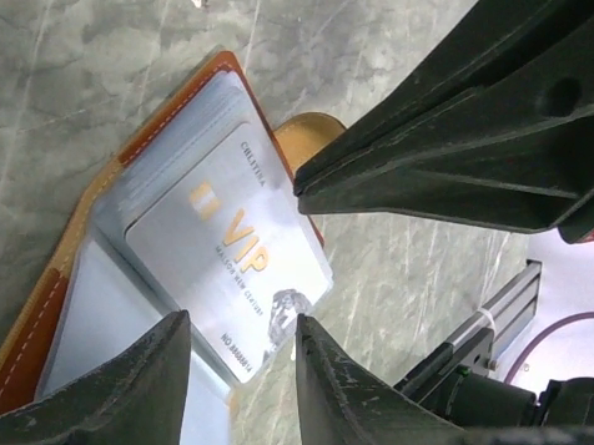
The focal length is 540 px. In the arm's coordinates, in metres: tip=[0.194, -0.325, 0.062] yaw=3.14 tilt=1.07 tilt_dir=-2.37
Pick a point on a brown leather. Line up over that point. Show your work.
Brown leather: pixel (6, 388)
Going straight down, the gripper lands at: (167, 302)
Offset right in the picture ~ -0.044 m
Offset up in the picture ~ -0.017 m
Picture right, in the arm's axes = (cos(yaw), sin(yaw)) = (cos(3.14), sin(3.14)) = (-1.000, 0.002)
Picture up, in the arm's axes = (-sin(yaw), cos(yaw)) = (-0.002, -1.000)
Move = offset right * picture right + offset up * picture up = -0.044 * (-1.000, 0.002) + (-0.017) * (-0.002, -1.000) = (0.044, 0.017) m
Target = tip + move = (0.194, -0.325) + (0.044, 0.017) = (0.238, -0.308) m
Length of the move = sqrt(0.044**2 + 0.017**2) = 0.047 m
Already lined up (within 0.02 m)? 0.047 >= 0.02, so no
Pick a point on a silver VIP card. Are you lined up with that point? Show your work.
Silver VIP card: pixel (223, 243)
Going straight down, the gripper lands at: (167, 302)
Offset right in the picture ~ 0.021 m
Offset up in the picture ~ 0.016 m
Picture right, in the arm's axes = (cos(yaw), sin(yaw)) = (cos(3.14), sin(3.14)) = (-1.000, 0.002)
Picture up, in the arm's axes = (-sin(yaw), cos(yaw)) = (-0.002, -1.000)
Move = offset right * picture right + offset up * picture up = 0.021 * (-1.000, 0.002) + 0.016 * (-0.002, -1.000) = (-0.021, -0.016) m
Target = tip + move = (0.194, -0.325) + (-0.021, -0.016) = (0.173, -0.341) m
Length of the move = sqrt((-0.021)**2 + (-0.016)**2) = 0.026 m
Lined up (within 0.02 m)? 0.026 >= 0.02, so no
